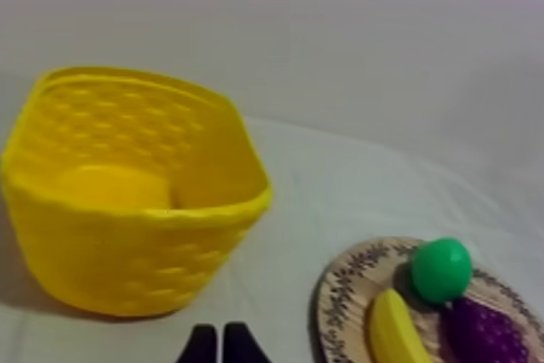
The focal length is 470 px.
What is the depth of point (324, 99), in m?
0.70
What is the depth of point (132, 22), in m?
0.61
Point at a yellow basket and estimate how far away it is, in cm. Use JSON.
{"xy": [134, 180], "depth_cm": 49.2}
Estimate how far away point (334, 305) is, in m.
0.41
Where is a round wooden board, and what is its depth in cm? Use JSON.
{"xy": [371, 269], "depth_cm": 46.4}
